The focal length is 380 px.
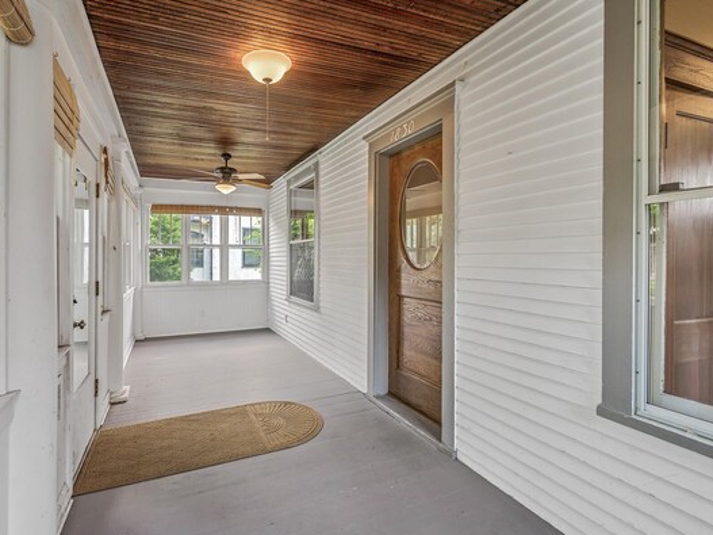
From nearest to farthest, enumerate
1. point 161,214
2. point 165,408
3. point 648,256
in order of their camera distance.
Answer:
point 648,256 → point 165,408 → point 161,214

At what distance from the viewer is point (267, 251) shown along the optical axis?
697 centimetres

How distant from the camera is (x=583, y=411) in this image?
1846 mm

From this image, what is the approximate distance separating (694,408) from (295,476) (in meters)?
1.98

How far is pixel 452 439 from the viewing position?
2618 millimetres

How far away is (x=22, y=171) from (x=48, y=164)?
10 centimetres

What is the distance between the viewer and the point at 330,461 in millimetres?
2526

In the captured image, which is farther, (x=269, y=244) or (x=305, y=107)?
(x=269, y=244)

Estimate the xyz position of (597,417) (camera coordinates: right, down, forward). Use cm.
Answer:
(106, 67, 179)

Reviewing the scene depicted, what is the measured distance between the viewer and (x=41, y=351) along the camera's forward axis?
132 cm

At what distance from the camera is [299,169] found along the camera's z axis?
5373 millimetres

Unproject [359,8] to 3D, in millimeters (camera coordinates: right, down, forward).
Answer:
(7, -1402, 2076)

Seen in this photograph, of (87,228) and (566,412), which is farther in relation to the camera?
(87,228)

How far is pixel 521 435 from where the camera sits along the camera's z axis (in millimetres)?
2143

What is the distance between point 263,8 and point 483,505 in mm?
2933

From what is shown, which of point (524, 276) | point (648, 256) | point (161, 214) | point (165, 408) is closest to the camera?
point (648, 256)

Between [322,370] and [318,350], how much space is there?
386 millimetres

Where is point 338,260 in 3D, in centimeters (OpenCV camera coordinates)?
(-22, -8, 437)

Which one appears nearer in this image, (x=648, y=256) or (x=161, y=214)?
(x=648, y=256)

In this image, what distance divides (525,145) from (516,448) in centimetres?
165

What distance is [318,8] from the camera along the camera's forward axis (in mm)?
2055

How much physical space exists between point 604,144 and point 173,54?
8.32ft

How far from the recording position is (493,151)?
2.33 metres
